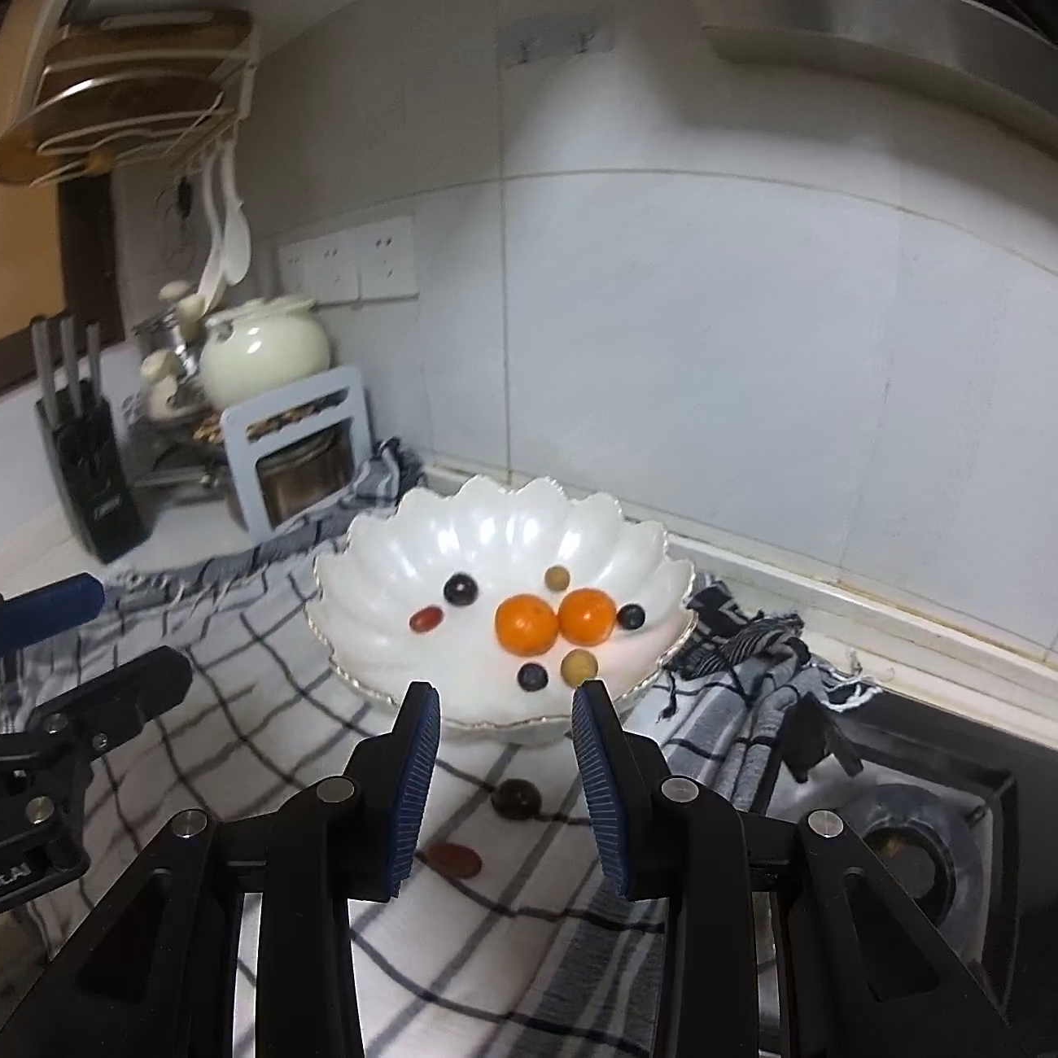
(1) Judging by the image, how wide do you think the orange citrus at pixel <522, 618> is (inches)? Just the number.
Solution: 1.8
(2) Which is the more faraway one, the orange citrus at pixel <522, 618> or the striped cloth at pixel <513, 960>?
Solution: orange citrus
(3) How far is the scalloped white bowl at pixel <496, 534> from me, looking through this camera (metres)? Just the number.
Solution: 0.470
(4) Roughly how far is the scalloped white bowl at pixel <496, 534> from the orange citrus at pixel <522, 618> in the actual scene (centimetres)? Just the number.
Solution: 13.2
